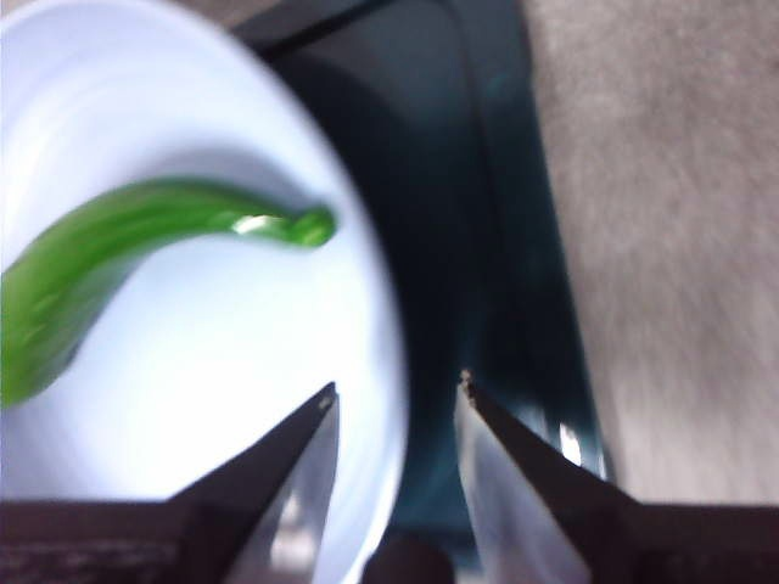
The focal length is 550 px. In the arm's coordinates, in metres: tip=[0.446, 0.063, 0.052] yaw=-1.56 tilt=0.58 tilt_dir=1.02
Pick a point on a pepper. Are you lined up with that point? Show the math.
Pepper: at (71, 270)
Spot straight below the gripper: (455, 392)
Gap right in the picture ≈ -0.112 m
Gap up in the picture ≈ 0.031 m
Picture right, in the arm's axes = (cos(yaw), sin(yaw)) = (cos(-1.56), sin(-1.56)) = (0.011, -1.000)
Picture up, in the arm's axes = (-sin(yaw), cos(yaw)) = (1.000, 0.011)
Move = gap right · picture right + gap up · picture up = -0.112 · (0.011, -1.000) + 0.031 · (1.000, 0.011) = (0.030, 0.112) m
Target = tip + move = (0.446, 0.063) + (0.030, 0.112) = (0.476, 0.175) m
Length of the move = √(0.030² + 0.112²) = 0.116 m
Lined up (within 0.02 m)? 0.116 ≥ 0.02, so no
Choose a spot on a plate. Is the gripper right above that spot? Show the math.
Plate: at (225, 331)
Spot straight below the gripper: (455, 392)
Gap right in the picture ≈ -0.079 m
Gap up in the picture ≈ 0.012 m
Picture right, in the arm's axes = (cos(yaw), sin(yaw)) = (cos(-1.56), sin(-1.56)) = (0.011, -1.000)
Picture up, in the arm's axes = (-sin(yaw), cos(yaw)) = (1.000, 0.011)
Move = gap right · picture right + gap up · picture up = -0.079 · (0.011, -1.000) + 0.012 · (1.000, 0.011) = (0.011, 0.079) m
Target = tip + move = (0.446, 0.063) + (0.011, 0.079) = (0.457, 0.142) m
Length of the move = √(0.011² + 0.079²) = 0.080 m
Lined up (within 0.02 m)? 0.080 ≥ 0.02, so no
